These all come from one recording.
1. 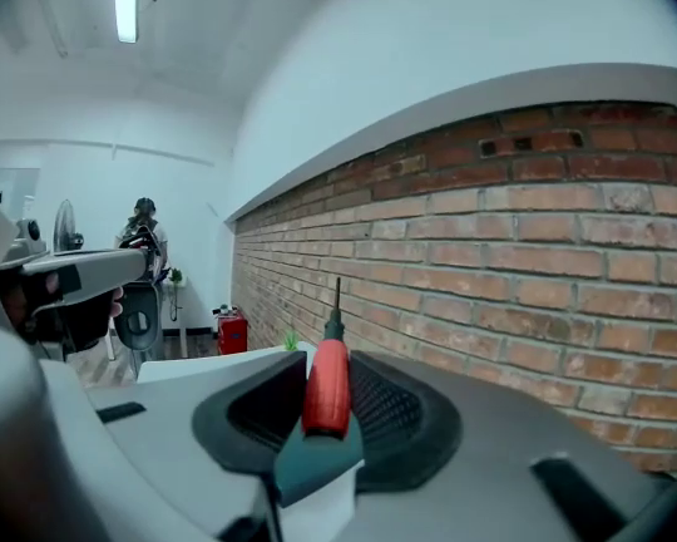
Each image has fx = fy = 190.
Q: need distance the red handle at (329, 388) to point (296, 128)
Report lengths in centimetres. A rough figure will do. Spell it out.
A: Eighty-four centimetres
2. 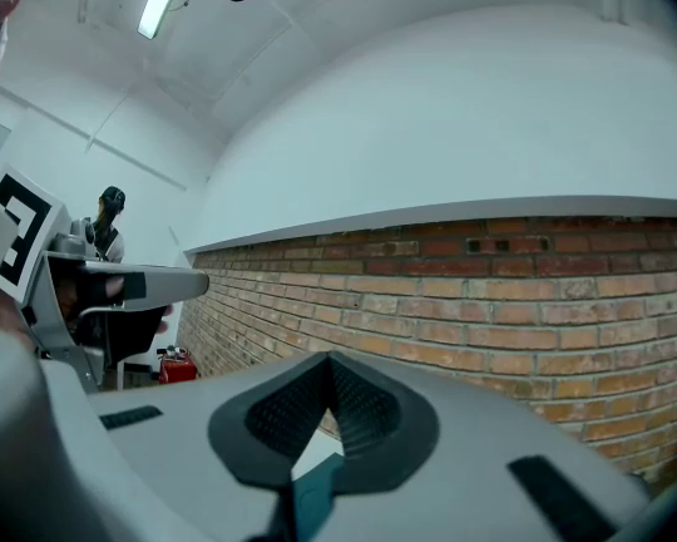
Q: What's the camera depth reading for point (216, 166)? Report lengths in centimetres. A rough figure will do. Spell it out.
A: One hundred eighty-seven centimetres
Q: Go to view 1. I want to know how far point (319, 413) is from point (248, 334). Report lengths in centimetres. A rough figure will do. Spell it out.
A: One hundred fifty-eight centimetres
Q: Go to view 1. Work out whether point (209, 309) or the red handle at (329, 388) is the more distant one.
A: Point (209, 309)
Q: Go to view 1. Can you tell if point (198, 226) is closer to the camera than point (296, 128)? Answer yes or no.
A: No
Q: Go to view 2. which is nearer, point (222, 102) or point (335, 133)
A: Point (335, 133)
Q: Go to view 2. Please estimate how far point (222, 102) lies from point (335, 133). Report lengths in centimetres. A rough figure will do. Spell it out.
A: Two hundred four centimetres
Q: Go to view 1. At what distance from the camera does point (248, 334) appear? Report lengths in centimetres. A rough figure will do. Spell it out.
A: One hundred forty-two centimetres
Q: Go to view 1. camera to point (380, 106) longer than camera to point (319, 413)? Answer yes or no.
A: Yes
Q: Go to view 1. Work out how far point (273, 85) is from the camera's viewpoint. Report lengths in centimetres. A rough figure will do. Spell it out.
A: Ninety-six centimetres
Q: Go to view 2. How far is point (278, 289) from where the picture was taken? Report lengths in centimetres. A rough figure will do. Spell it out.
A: Eighty-one centimetres
